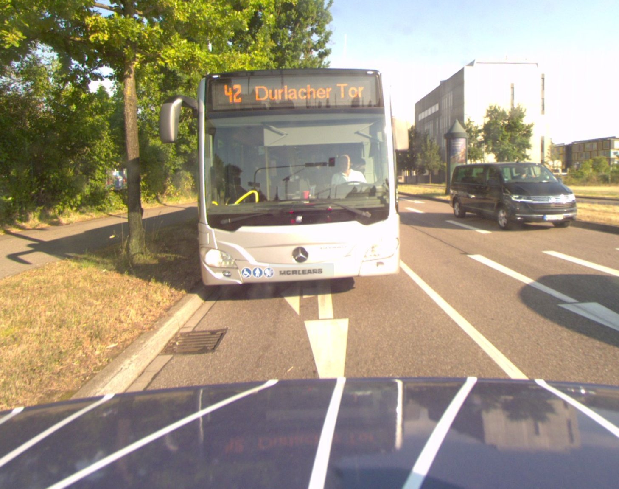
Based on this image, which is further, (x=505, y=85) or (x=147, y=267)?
(x=505, y=85)

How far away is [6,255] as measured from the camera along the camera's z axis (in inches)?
331

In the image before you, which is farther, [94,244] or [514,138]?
[514,138]

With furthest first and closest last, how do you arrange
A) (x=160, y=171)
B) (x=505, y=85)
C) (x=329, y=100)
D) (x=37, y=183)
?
(x=505, y=85), (x=160, y=171), (x=37, y=183), (x=329, y=100)

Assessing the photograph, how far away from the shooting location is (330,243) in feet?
15.1

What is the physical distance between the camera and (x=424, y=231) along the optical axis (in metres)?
11.5

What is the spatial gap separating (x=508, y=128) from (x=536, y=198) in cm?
4231

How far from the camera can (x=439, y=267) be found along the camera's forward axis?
7069mm

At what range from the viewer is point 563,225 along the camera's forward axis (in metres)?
10.0

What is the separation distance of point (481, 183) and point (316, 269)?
29.4 feet

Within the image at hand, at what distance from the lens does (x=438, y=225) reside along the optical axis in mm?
12621

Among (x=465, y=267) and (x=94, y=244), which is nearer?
(x=465, y=267)

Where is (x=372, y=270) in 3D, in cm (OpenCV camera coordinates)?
(81, 30, 481)

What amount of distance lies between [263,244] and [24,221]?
395 inches

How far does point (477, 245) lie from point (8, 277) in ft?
29.9

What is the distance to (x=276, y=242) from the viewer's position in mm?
4546

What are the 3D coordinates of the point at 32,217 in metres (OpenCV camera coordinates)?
(-7.74, -0.84, 11.73)

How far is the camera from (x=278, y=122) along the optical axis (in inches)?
178

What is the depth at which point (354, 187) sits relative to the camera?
557 cm

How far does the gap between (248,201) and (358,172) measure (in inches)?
85.1

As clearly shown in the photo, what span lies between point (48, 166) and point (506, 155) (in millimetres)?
48933

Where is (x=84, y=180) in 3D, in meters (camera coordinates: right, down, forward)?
(-8.44, -2.54, 15.33)

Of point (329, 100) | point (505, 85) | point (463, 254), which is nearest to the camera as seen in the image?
point (329, 100)
